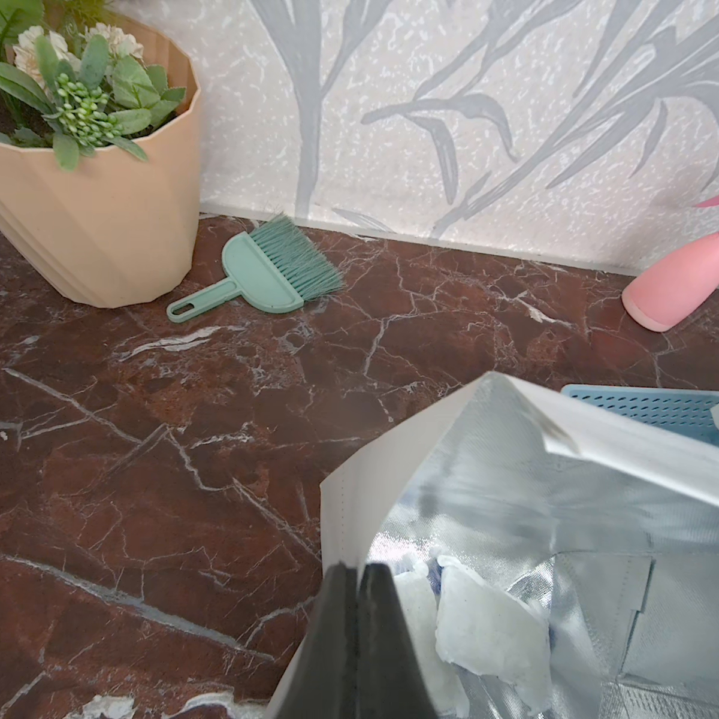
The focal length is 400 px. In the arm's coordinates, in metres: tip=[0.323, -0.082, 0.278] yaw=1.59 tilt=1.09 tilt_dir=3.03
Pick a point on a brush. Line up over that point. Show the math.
Brush: at (278, 271)
Going straight down, the gripper lands at: (278, 635)
Gap right in the image ≈ -0.036 m
Gap up in the image ≈ 0.341 m
Image right, in the arm's axes = (cos(yaw), sin(yaw)) = (cos(1.59), sin(1.59)) = (-0.019, 1.000)
Image up, in the arm's axes = (-sin(yaw), cos(yaw)) = (-1.000, -0.019)
Move = gap right × image right + gap up × image up = -0.036 × (-0.019, 1.000) + 0.341 × (-1.000, -0.019) = (-0.340, -0.042) m
Target = tip + move = (0.323, -0.082) + (-0.340, -0.042) = (-0.017, -0.124) m
Length of the move = √((-0.340)² + (-0.042)²) = 0.343 m
Already lined up (within 0.02 m)? 0.343 ≥ 0.02, so no
